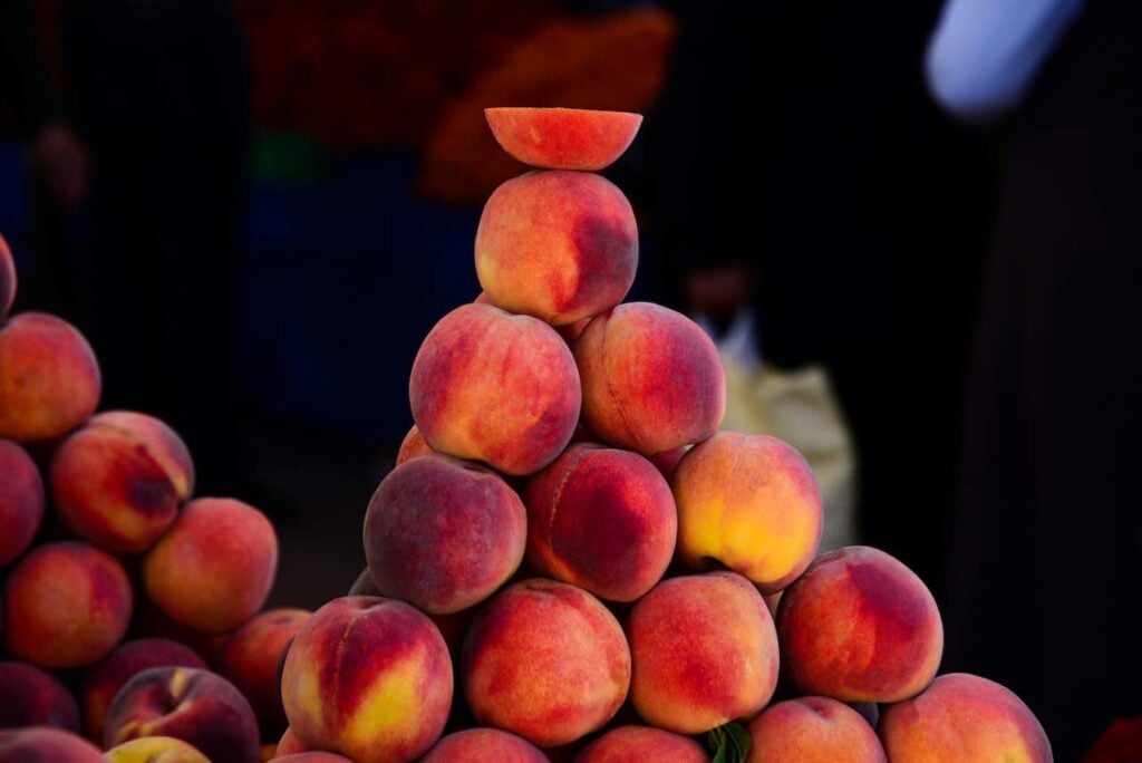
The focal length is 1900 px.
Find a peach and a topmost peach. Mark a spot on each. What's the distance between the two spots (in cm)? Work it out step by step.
Peach: pixel (495, 388), depth ≈ 81.6 cm
Topmost peach: pixel (563, 135), depth ≈ 85.2 cm
Gap in the image plane ≈ 11.7 cm
Depth gap = 85.2 − 81.6 = 3.6 cm
Total distance = √(gap in the image plane² + depth gap²) = √(11.7² + 3.6²) = 12.2 cm
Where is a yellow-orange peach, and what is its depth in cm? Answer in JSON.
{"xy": [544, 663], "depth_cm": 79.1}
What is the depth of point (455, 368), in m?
0.82
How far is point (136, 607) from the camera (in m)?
1.02
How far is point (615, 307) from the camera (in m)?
0.87
